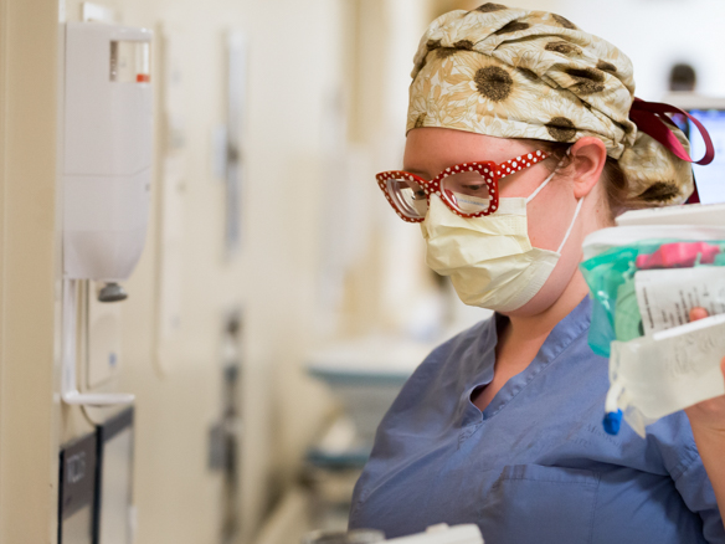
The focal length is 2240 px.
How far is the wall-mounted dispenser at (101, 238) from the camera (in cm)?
204.5
